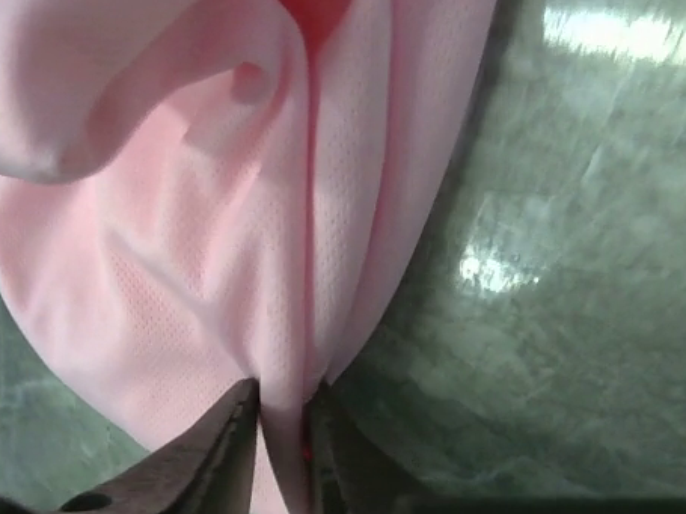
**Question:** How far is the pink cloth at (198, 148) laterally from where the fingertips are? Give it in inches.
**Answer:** 0.7 inches left.

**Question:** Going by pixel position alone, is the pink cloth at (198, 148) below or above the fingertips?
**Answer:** Above.

